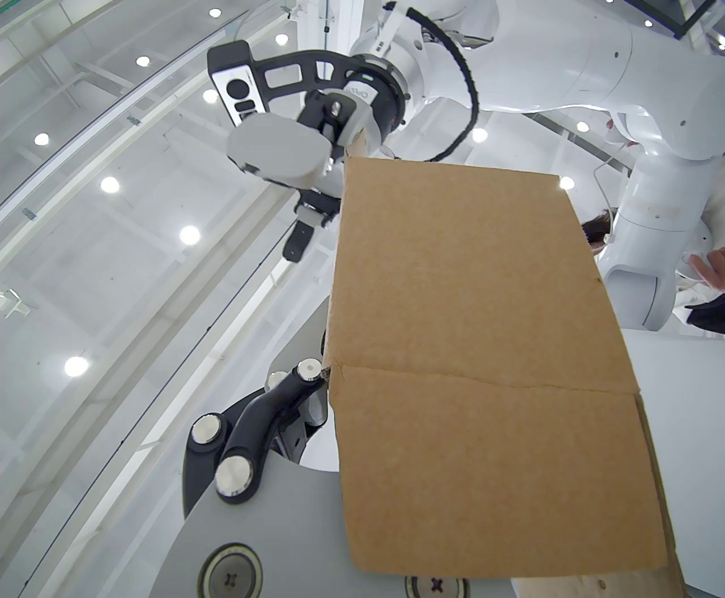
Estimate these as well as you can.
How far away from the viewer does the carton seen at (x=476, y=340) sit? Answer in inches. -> Depth: 2.7 in.
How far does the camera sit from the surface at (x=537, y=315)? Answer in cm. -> 7.2 cm from the camera.
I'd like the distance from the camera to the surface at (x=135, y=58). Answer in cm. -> The depth is 311.6 cm.
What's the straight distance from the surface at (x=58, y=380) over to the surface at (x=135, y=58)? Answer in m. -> About 4.045 m apart.
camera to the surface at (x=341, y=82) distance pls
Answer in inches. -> That's 8.9 in.
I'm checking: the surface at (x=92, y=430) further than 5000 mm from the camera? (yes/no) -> no
